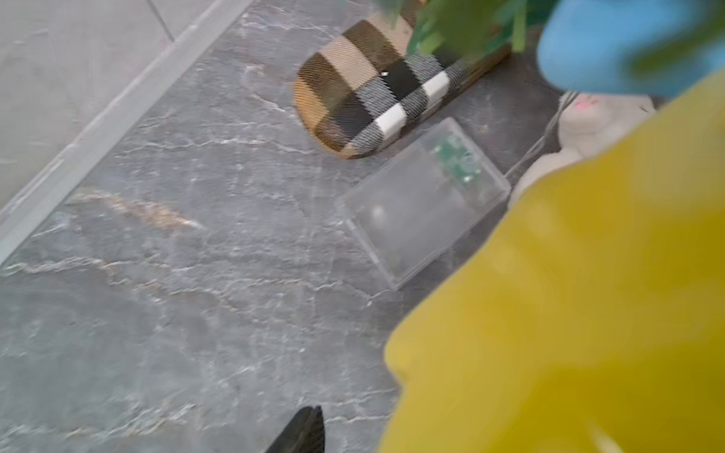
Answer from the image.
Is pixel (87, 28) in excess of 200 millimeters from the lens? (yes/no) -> yes
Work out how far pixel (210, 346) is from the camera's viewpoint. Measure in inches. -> approx. 7.9 inches
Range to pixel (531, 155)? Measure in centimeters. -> approx. 22.4 centimeters
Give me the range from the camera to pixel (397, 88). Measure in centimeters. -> approx. 20.9 centimeters
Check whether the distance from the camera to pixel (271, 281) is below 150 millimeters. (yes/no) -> no
